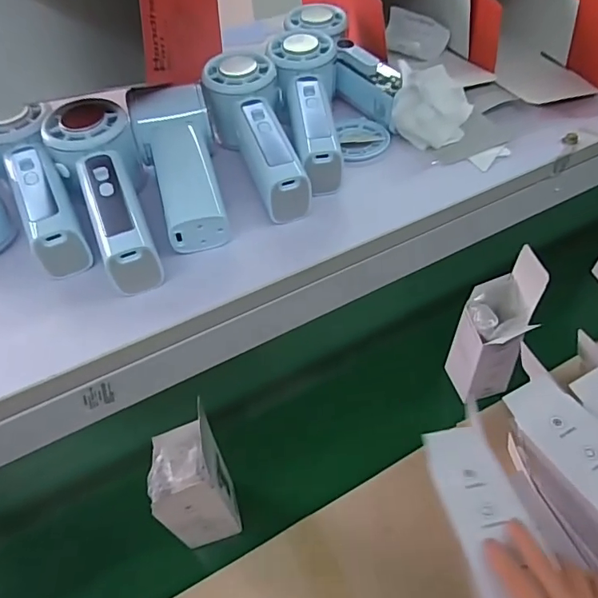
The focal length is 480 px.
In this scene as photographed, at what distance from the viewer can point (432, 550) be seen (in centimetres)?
62.7

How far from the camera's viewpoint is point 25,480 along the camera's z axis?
0.770 meters

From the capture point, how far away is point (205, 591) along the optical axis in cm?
62.1

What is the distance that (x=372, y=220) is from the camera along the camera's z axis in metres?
0.361

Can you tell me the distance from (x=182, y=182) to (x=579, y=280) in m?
0.822

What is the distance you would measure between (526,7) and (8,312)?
0.512 meters

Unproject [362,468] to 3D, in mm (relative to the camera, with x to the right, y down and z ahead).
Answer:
(95, 254, 719)

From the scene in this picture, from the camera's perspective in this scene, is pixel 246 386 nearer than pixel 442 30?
No

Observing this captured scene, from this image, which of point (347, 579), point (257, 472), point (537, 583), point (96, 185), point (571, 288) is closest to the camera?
point (96, 185)

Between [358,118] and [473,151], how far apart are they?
103 mm

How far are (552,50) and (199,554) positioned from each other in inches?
29.91

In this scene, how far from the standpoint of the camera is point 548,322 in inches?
37.27

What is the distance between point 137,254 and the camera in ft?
0.923

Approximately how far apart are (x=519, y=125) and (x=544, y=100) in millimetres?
44

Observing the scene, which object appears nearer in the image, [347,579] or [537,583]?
[537,583]

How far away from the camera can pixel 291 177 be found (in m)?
0.317

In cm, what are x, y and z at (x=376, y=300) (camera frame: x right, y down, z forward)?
(13.1, 0.2, 80.8)

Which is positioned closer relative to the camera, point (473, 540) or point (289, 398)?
point (473, 540)

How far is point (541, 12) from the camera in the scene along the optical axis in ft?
1.485

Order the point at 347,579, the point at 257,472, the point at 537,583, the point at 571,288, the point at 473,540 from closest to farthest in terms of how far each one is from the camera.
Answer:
the point at 537,583 < the point at 473,540 < the point at 347,579 < the point at 257,472 < the point at 571,288

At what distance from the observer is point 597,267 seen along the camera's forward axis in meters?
0.867

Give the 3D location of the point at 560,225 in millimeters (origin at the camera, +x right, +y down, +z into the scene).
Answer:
(484, -135, 886)

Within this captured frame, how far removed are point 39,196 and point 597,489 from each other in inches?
20.97
